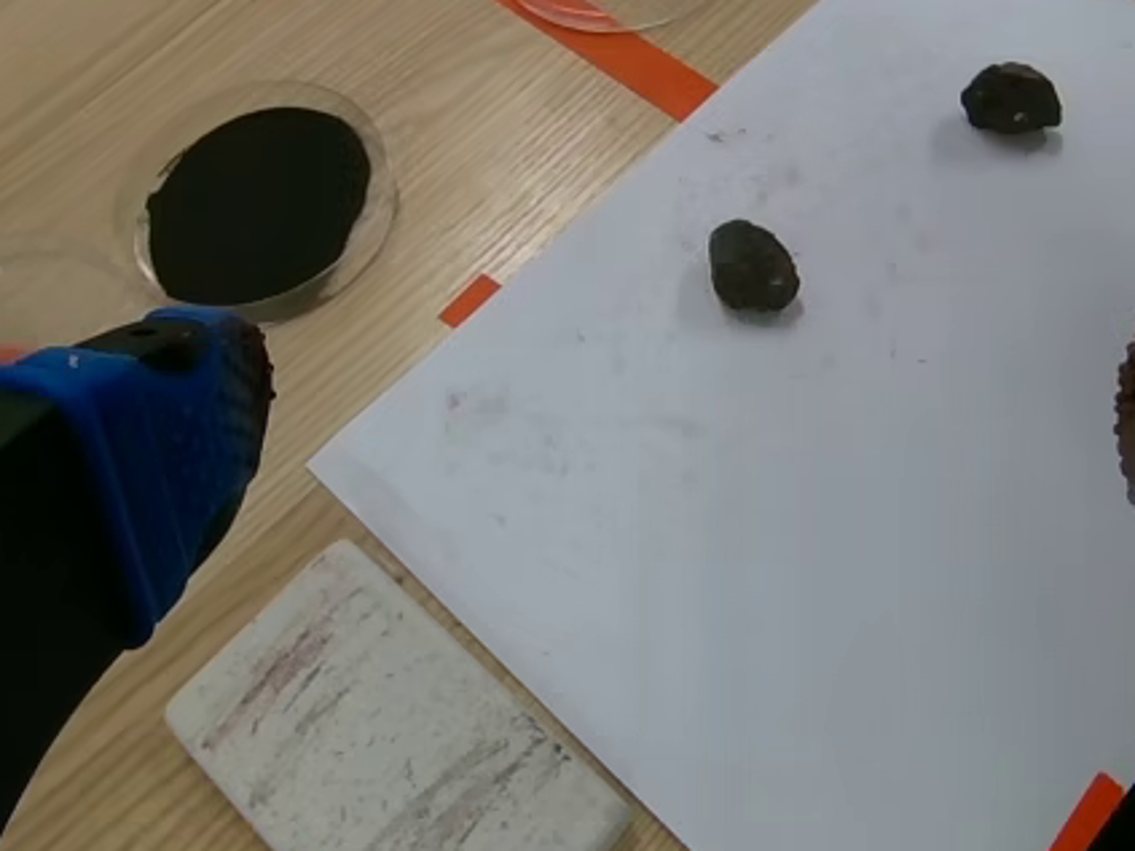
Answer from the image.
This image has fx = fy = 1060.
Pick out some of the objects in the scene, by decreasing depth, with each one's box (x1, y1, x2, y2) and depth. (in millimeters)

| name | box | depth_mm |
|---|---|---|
| clear petri dish | [118, 81, 397, 322] | 346 |
| black powder | [145, 107, 370, 306] | 346 |
| dark rock | [961, 62, 1063, 137] | 326 |
| dark rock | [708, 220, 800, 314] | 305 |

